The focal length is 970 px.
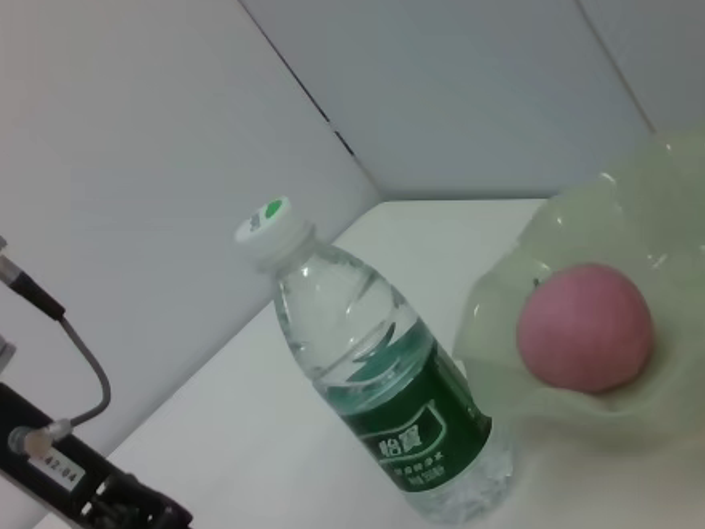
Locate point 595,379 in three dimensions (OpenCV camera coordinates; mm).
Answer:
(116, 55, 462)

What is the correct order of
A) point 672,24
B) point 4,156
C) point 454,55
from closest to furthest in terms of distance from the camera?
1. point 672,24
2. point 454,55
3. point 4,156

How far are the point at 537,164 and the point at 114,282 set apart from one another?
38.0cm

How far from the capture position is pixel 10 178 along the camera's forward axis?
0.799 m

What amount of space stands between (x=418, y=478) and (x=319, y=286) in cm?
10.5

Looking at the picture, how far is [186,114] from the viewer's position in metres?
0.863

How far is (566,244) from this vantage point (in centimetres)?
55.0

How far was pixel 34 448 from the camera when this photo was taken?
0.405 meters

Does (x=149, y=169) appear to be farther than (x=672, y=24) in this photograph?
Yes

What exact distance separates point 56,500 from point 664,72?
37.8 centimetres

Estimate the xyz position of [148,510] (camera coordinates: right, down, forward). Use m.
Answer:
(-0.085, 0.103, 0.415)

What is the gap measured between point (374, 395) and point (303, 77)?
51.5 cm

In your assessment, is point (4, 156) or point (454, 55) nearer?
point (454, 55)

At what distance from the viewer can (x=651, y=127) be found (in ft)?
1.884

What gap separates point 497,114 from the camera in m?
0.691

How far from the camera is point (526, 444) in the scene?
1.623 ft

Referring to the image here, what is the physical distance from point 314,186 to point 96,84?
0.220 meters

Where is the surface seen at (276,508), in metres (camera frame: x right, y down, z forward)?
(-0.046, 0.149, 0.598)

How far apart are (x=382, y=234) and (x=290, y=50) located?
0.186m

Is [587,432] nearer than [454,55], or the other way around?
[587,432]

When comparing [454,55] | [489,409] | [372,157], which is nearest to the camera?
[489,409]

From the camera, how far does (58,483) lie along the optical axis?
406 mm

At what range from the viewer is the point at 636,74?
55.0 cm
